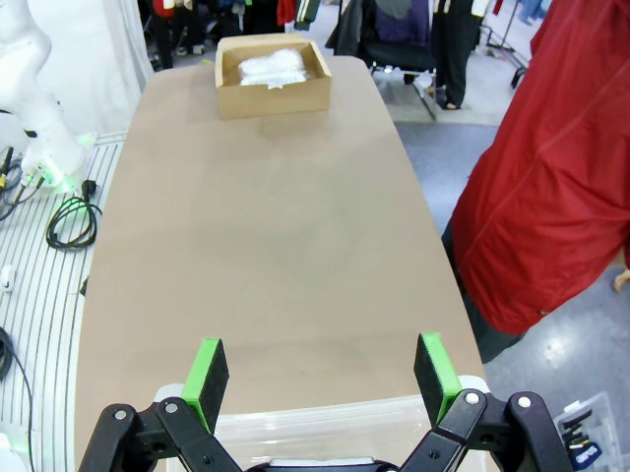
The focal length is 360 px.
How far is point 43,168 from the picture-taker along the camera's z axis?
2.380 feet

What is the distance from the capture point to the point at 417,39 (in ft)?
7.136

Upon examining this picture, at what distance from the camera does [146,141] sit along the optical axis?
2.288ft

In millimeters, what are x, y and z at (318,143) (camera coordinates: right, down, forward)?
(5, -203, 704)

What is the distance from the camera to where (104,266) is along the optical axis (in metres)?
0.526

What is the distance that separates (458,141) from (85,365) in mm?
2305

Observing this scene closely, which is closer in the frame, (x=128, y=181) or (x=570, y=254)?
(x=570, y=254)

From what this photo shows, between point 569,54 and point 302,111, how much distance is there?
55.6 cm

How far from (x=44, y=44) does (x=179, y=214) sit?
0.526 meters

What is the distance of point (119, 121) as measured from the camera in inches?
71.04

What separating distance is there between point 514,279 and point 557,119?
29.4 cm

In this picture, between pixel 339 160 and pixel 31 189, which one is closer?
pixel 339 160

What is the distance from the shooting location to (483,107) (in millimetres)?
2417

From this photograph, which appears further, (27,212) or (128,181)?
(27,212)

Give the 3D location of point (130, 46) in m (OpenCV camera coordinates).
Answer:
(-1.072, -1.142, 1.662)

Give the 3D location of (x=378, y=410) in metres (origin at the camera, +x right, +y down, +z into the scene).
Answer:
(0.082, 0.218, 0.430)

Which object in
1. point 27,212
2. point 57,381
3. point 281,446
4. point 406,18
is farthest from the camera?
point 406,18

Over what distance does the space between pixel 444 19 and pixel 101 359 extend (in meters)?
2.469

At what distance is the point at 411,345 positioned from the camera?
0.483 m

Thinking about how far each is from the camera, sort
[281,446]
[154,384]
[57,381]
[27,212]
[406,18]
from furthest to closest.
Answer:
1. [406,18]
2. [27,212]
3. [57,381]
4. [154,384]
5. [281,446]

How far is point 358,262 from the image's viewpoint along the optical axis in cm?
55.6

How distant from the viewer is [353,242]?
576mm

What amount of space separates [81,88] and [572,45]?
209.3cm
